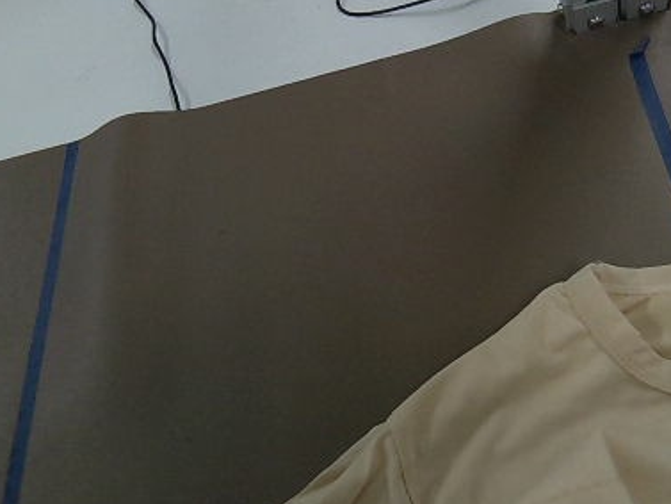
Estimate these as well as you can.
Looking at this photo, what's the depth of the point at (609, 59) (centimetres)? Approximately 50.3 cm
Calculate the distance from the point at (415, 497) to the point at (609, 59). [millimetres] Approximately 293 mm
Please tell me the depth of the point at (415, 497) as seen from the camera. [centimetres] Approximately 40.1 cm
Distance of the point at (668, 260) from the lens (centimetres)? Approximately 42.1 cm
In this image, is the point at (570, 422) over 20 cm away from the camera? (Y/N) Y
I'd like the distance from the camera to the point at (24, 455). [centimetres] Approximately 48.9 cm
